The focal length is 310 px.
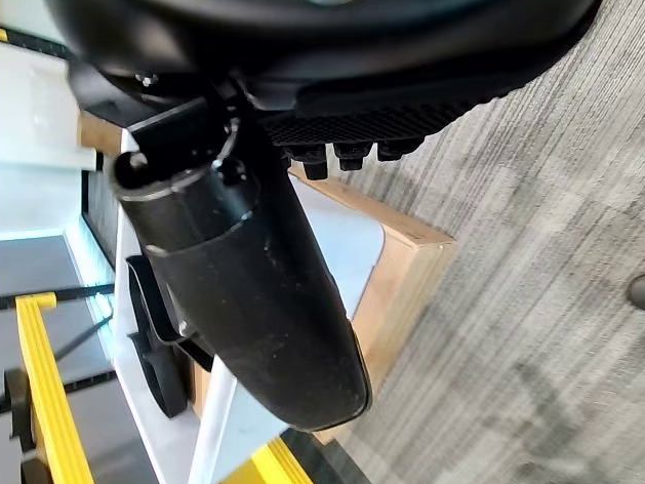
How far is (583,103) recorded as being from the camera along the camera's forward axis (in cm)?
49.5

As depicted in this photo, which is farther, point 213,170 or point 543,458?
point 543,458

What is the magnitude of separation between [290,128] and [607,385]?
0.683 metres

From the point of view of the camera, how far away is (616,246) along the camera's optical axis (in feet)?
1.578

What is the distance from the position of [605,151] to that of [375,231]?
0.367 metres

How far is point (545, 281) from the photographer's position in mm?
544

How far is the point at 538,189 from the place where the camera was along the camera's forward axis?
54.1 centimetres

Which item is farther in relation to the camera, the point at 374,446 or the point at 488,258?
the point at 374,446

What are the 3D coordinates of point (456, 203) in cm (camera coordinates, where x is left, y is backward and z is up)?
(-27.0, -62.9, 7.8)

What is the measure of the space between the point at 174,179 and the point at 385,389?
820 millimetres

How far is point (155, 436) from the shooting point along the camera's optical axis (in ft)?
1.928

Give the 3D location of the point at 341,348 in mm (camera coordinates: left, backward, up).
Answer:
(-6, -96, -33)

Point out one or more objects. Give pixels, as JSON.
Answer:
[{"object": "box wall", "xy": [341, 243]}]

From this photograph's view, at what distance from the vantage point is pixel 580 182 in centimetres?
50.5

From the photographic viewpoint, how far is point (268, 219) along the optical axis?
0.238ft

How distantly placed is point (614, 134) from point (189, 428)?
897mm

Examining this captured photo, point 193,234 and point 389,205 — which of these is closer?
point 193,234

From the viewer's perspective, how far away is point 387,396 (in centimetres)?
76.2
